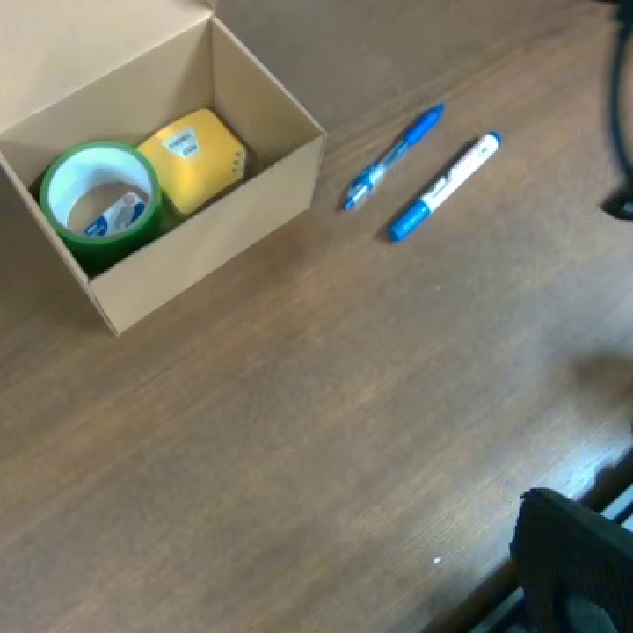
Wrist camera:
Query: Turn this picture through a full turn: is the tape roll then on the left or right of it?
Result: Left
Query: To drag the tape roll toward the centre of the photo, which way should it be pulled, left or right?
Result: Right
